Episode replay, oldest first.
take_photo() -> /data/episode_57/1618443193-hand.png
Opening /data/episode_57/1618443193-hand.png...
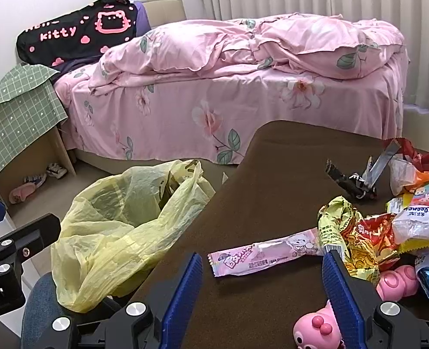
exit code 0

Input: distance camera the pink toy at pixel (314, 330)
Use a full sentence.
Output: The pink toy at pixel (314, 330) sits 15.2 centimetres from the camera.
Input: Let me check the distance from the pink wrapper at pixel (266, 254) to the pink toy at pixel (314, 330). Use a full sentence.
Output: As the crow flies, the pink wrapper at pixel (266, 254) to the pink toy at pixel (314, 330) is 8.9 centimetres.
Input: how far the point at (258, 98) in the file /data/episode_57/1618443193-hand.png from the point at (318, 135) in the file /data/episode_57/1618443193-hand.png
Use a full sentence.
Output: The distance of the point at (258, 98) in the file /data/episode_57/1618443193-hand.png from the point at (318, 135) in the file /data/episode_57/1618443193-hand.png is about 22.4 centimetres.
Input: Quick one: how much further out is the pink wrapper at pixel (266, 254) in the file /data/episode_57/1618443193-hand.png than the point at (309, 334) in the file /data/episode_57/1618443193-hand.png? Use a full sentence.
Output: Taking the point at (309, 334) in the file /data/episode_57/1618443193-hand.png as the reference, the pink wrapper at pixel (266, 254) in the file /data/episode_57/1618443193-hand.png is farther away by 7.9 centimetres.
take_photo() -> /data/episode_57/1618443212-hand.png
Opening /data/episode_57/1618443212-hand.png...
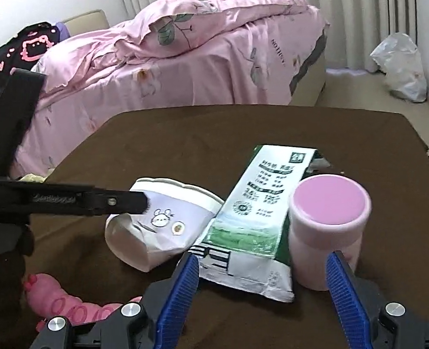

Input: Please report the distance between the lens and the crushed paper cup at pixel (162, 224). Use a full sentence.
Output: Relative to the camera, the crushed paper cup at pixel (162, 224) sits at a depth of 21.2 centimetres.
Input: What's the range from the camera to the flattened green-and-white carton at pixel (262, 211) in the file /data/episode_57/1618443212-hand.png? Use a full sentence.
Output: The distance from the camera to the flattened green-and-white carton at pixel (262, 211) in the file /data/episode_57/1618443212-hand.png is 19.6 centimetres.
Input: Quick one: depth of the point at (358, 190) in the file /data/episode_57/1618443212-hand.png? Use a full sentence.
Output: The depth of the point at (358, 190) in the file /data/episode_57/1618443212-hand.png is 14.2 centimetres.
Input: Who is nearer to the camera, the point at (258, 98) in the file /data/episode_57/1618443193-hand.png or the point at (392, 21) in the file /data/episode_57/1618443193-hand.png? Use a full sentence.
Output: Measured from the camera, the closer of the point at (258, 98) in the file /data/episode_57/1618443193-hand.png and the point at (392, 21) in the file /data/episode_57/1618443193-hand.png is the point at (258, 98) in the file /data/episode_57/1618443193-hand.png.
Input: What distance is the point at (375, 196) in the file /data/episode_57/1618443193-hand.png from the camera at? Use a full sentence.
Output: The camera depth at the point at (375, 196) in the file /data/episode_57/1618443193-hand.png is 29.7 centimetres.
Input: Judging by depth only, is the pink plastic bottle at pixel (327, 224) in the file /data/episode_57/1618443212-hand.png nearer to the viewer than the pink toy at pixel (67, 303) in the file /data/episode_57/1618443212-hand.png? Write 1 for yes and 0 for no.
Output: 1
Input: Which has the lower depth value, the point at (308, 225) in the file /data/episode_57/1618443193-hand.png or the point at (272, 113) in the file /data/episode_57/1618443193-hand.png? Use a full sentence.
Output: Looking at the point at (308, 225) in the file /data/episode_57/1618443193-hand.png and the point at (272, 113) in the file /data/episode_57/1618443193-hand.png, the camera sits closer to the point at (308, 225) in the file /data/episode_57/1618443193-hand.png.
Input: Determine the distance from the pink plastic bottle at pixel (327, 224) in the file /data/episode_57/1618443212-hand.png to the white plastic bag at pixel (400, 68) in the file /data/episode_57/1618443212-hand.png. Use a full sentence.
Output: Measured point to point, the pink plastic bottle at pixel (327, 224) in the file /data/episode_57/1618443212-hand.png and the white plastic bag at pixel (400, 68) in the file /data/episode_57/1618443212-hand.png are 165.4 centimetres apart.
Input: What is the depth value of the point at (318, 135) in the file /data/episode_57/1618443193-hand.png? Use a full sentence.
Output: In camera coordinates, the point at (318, 135) in the file /data/episode_57/1618443193-hand.png has a depth of 45.5 centimetres.
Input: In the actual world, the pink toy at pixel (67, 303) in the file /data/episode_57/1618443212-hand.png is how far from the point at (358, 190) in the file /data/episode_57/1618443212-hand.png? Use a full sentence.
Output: The straight-line distance between the pink toy at pixel (67, 303) in the file /data/episode_57/1618443212-hand.png and the point at (358, 190) in the file /data/episode_57/1618443212-hand.png is 21.9 centimetres.
